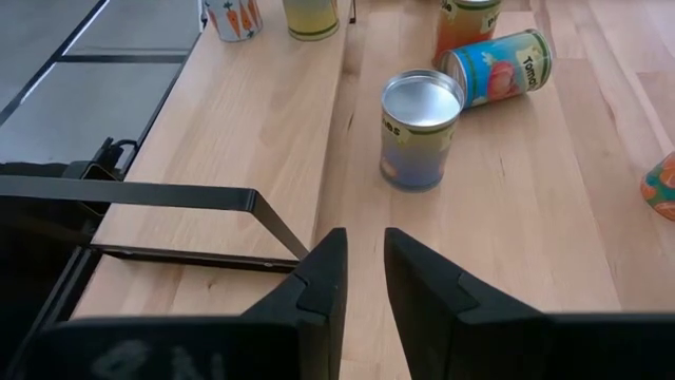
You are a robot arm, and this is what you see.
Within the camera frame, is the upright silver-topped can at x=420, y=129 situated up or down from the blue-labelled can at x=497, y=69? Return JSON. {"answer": "down"}
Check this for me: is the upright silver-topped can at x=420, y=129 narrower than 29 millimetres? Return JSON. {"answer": false}
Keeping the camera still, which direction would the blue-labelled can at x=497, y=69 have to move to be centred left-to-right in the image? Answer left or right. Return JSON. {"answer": "left"}
